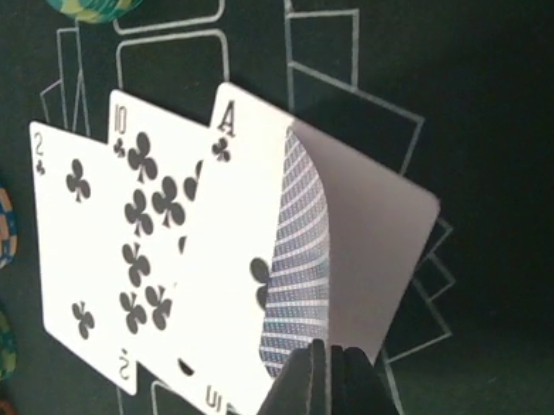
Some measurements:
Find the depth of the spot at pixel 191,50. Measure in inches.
5.6 in
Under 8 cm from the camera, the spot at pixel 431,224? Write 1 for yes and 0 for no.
0
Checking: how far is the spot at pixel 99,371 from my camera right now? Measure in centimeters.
20.8 cm
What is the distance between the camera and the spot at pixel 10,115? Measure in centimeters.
21.5 cm
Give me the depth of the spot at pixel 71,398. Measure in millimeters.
230 mm
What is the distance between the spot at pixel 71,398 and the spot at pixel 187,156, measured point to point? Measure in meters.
0.135 m
